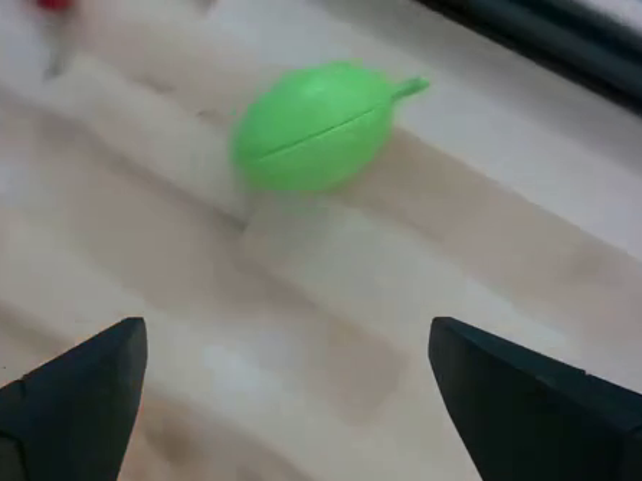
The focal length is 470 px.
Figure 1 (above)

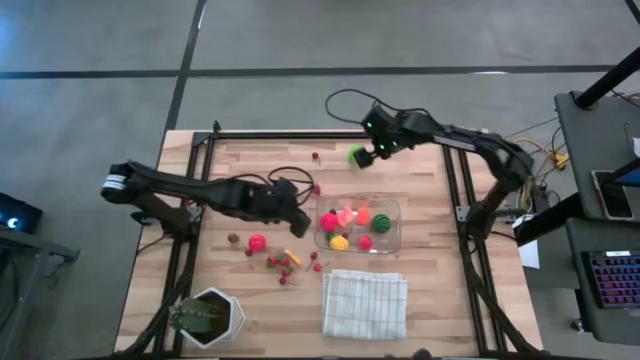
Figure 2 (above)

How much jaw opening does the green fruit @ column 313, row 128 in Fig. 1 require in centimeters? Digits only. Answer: 4.8
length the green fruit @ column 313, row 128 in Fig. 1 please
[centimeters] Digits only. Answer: 6.8
